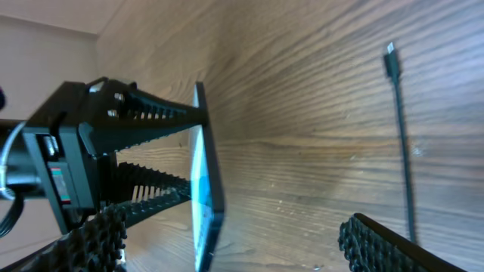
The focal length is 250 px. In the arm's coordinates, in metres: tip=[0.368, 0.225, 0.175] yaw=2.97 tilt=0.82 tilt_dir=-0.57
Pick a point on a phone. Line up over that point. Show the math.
Phone: pixel (207, 191)
Where the gripper would land: (382, 152)
Error right in the picture ~ -0.044 m
Error up in the picture ~ -0.004 m
Picture right, in the arm's axes = (cos(yaw), sin(yaw)) = (cos(2.97), sin(2.97)) = (-0.985, 0.171)
Picture up, in the arm's axes = (-sin(yaw), cos(yaw)) = (-0.171, -0.985)
Move = error right * picture right + error up * picture up = -0.044 * (-0.985, 0.171) + (-0.004) * (-0.171, -0.985) = (0.044, -0.004) m
Goal = tip + move = (0.368, 0.225) + (0.044, -0.004) = (0.412, 0.221) m
Length of the move = sqrt(0.044**2 + (-0.004)**2) = 0.044 m
Lined up already (within 0.02 m)? 0.044 >= 0.02, so no
